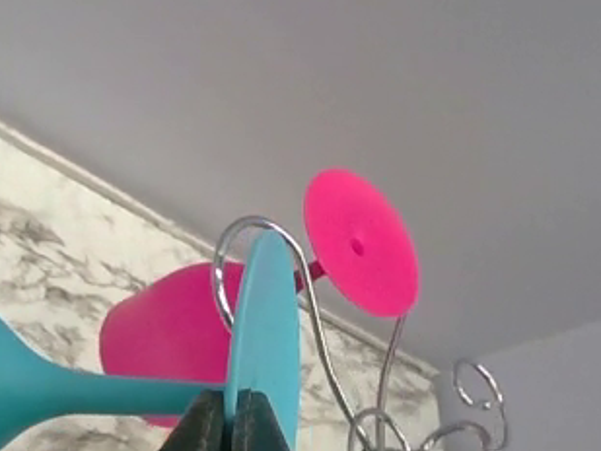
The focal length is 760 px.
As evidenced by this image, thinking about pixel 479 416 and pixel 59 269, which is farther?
pixel 479 416

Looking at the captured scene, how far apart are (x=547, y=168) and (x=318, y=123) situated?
0.235 metres

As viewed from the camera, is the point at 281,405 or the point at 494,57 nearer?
the point at 281,405

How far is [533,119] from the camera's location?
0.693m

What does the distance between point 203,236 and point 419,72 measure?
30.8 centimetres

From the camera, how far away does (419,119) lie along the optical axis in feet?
2.253

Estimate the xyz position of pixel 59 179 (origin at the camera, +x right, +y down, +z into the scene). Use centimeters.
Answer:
(-21.9, -4.1, 69.1)

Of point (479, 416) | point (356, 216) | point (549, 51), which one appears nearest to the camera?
point (356, 216)

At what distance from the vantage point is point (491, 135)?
2.326ft

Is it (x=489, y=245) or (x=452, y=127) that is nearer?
(x=452, y=127)

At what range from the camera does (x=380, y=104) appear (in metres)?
0.668

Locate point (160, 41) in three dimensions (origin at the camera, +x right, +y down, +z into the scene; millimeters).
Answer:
(-108, -141, 602)

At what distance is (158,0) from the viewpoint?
1.864 feet

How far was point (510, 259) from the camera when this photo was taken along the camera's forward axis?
2.968 ft

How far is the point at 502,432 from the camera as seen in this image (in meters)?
1.056

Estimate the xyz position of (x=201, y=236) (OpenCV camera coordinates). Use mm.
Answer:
(-108, 12, 827)

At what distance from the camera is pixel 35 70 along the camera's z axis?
620 millimetres

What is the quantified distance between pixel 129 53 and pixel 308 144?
7.22 inches

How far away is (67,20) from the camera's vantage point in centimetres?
58.0

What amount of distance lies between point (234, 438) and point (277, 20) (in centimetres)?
50.9

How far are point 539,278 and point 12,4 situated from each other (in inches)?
26.40

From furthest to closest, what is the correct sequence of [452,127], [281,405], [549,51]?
[452,127] > [549,51] > [281,405]
